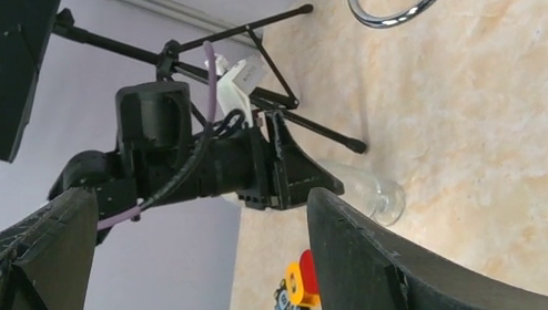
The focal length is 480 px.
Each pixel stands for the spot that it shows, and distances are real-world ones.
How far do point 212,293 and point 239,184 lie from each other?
1.831ft

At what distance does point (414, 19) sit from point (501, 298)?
0.649 meters

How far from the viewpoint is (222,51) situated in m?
1.085

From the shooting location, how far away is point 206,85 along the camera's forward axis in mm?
748

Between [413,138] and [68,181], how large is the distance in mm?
414

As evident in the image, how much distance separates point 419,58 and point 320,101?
0.710ft

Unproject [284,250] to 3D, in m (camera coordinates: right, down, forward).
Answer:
(0.014, 0.157, 0.811)

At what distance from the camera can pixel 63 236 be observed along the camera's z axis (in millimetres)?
110

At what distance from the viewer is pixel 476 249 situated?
51.6 centimetres

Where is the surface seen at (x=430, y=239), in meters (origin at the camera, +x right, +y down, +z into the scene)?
(0.172, 0.093, 0.566)

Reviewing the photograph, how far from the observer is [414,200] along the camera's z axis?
602 millimetres

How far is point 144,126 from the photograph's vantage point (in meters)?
0.434

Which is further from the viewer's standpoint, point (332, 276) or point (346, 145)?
point (346, 145)

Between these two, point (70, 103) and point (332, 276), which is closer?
point (332, 276)

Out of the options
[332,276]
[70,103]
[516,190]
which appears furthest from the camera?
[70,103]

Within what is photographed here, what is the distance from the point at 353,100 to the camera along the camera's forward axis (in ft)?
2.452

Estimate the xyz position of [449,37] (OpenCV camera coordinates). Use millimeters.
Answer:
(212, -145, 609)

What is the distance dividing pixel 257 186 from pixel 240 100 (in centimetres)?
9.0

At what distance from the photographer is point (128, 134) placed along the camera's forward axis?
432 mm

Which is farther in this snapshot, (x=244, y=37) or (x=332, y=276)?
(x=244, y=37)

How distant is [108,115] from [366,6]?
0.523 metres

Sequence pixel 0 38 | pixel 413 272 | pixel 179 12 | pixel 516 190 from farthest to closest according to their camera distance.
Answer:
pixel 179 12 > pixel 0 38 > pixel 516 190 > pixel 413 272

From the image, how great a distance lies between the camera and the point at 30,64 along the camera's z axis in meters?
0.600
